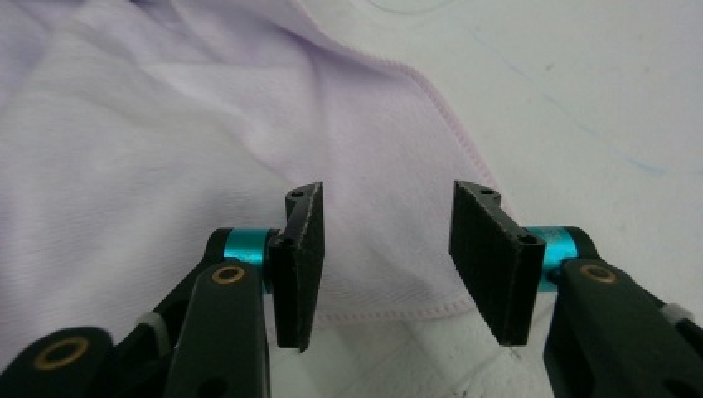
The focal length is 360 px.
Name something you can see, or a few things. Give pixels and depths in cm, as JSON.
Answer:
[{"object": "cloth", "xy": [164, 125], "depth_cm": 15.4}]

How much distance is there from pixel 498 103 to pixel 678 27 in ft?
0.30

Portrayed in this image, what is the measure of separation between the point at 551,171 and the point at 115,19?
0.710 ft

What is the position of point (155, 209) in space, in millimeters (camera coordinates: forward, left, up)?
(129, 70, -4)

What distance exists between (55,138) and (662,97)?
25.2 centimetres

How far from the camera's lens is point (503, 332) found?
76 millimetres

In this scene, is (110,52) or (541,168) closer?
(541,168)

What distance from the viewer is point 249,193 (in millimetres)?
130

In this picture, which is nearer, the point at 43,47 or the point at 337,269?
the point at 337,269

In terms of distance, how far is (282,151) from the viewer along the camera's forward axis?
0.466ft

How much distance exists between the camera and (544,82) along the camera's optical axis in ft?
0.50

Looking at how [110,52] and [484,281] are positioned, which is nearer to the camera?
[484,281]

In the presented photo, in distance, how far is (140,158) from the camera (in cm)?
14.2

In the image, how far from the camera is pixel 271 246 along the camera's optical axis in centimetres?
7.4

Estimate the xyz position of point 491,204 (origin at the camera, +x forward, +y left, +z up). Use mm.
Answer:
(85, -33, -1)

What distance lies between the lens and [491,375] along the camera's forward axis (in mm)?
111

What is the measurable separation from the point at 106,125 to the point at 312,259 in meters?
0.13

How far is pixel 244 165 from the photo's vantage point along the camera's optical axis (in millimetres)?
137
